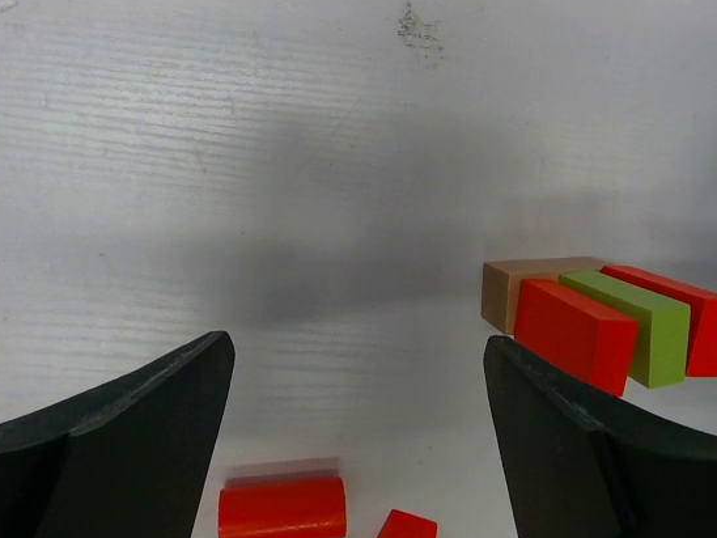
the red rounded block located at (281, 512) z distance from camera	198 millimeters
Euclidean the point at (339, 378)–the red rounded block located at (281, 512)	56 millimeters
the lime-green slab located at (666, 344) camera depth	146 millimeters
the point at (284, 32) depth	180 millimeters
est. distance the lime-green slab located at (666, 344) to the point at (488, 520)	139 millimeters
